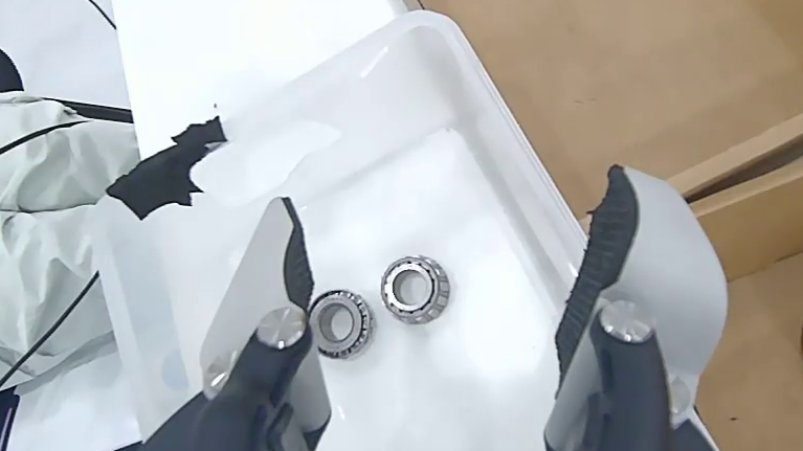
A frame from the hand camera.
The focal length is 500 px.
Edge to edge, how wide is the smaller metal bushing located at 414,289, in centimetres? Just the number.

3.7

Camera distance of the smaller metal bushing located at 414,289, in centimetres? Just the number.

27.8

